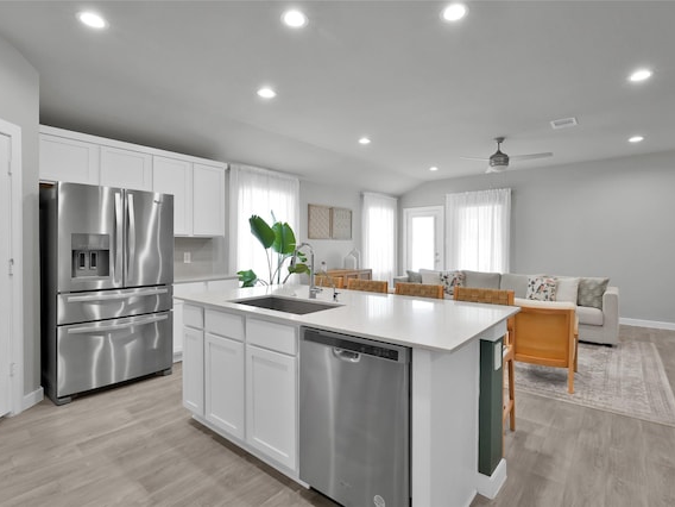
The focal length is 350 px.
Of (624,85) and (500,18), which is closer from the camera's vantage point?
(500,18)

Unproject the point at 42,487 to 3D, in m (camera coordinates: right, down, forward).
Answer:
(-1.58, 1.25, 1.94)

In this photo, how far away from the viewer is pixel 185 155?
4402 mm

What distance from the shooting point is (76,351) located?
9.90ft

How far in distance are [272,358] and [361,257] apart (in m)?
5.62

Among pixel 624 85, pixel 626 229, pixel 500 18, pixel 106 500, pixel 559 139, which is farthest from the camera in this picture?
pixel 626 229

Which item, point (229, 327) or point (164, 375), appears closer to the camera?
point (229, 327)

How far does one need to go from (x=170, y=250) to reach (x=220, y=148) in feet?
5.54

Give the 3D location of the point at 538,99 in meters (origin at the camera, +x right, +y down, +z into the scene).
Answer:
(1.98, -1.51, 3.43)

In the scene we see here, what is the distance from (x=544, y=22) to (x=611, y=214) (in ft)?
15.9

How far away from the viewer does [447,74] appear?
295cm

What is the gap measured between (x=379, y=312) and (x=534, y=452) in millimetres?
1359

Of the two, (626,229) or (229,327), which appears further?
(626,229)

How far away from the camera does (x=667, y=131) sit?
435 centimetres

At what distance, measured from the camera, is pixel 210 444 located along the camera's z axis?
2.35m

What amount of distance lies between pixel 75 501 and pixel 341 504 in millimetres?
1350

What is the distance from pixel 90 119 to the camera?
365cm

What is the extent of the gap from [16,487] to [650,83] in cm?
539

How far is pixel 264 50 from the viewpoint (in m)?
2.63

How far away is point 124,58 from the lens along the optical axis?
9.06 ft

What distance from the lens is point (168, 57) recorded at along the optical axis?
2.73 m

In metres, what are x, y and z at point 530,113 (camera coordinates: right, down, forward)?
(2.10, -1.52, 3.80)

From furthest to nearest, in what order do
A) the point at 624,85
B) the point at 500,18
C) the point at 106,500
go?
the point at 624,85, the point at 500,18, the point at 106,500
